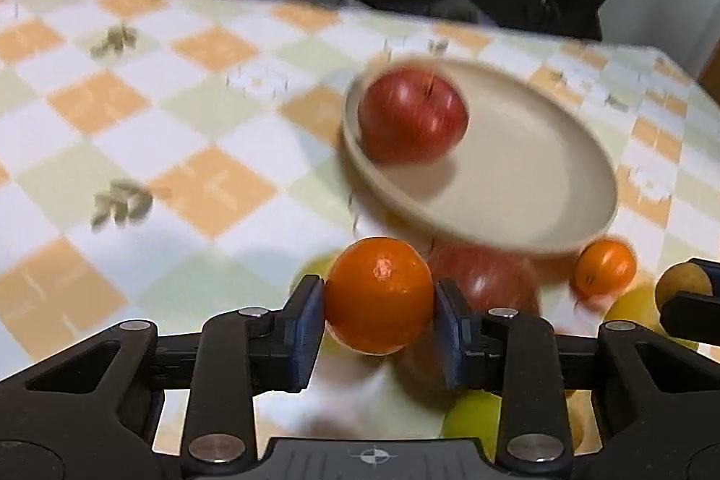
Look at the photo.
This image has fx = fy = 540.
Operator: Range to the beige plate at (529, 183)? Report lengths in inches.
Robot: 14.5 in
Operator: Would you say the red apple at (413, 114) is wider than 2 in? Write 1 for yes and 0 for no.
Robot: 1
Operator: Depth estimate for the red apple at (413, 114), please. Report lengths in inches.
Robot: 12.2 in
